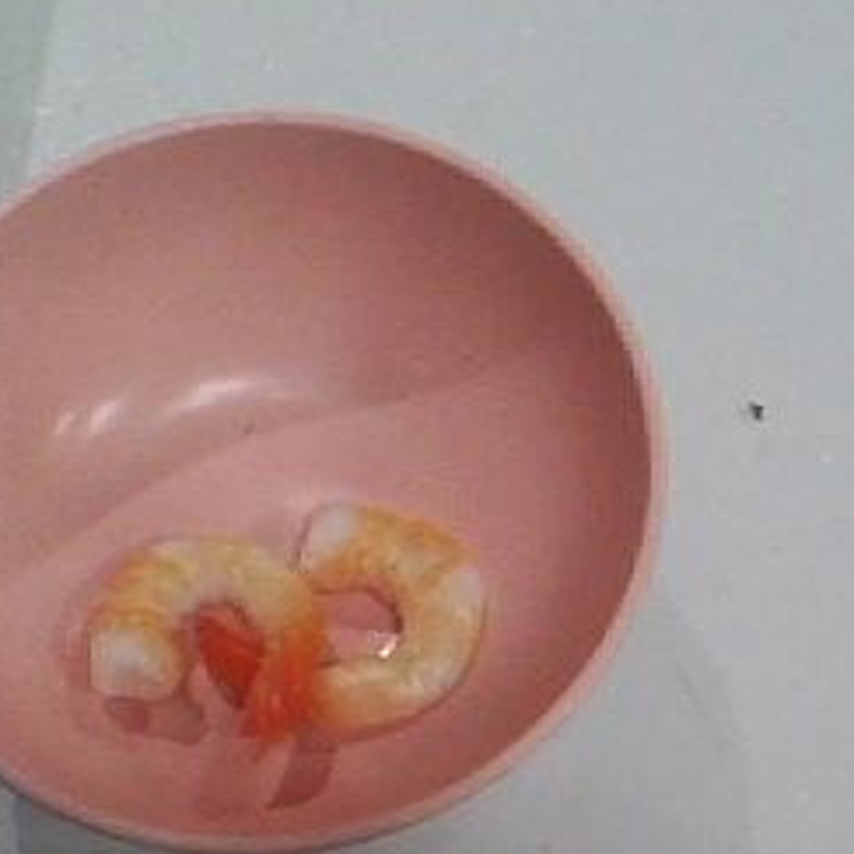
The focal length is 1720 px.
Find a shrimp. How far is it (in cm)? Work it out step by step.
Position in the image: (362, 547)
Edges: (386, 514), (405, 719)
Apparent size = sqrt((405 - 386)^2 + (719 - 514)^2) = 206 px
Real size: about 4.0 cm
Depth = focal length * real size / apparent size = 1720 * 4.0 / 206 = 33.4 cm
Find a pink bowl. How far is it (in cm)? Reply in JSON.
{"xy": [229, 327], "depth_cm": 33.7}
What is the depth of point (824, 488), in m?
0.34
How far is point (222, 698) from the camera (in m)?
0.32
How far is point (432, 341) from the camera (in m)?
0.33
